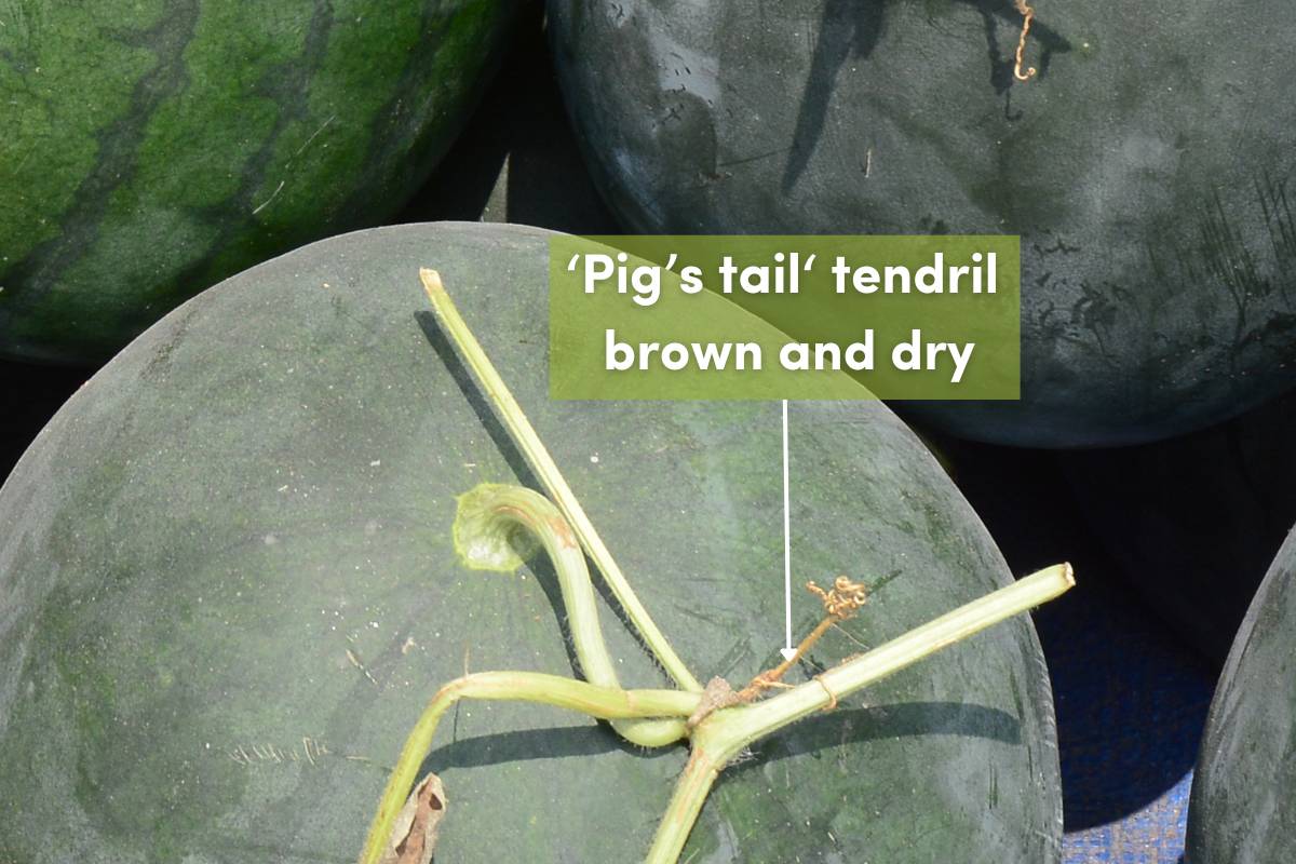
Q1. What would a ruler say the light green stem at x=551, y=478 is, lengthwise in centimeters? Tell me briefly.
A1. About 10 centimeters.

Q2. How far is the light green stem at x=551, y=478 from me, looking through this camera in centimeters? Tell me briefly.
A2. Roughly 52 centimeters from the viewpoint.

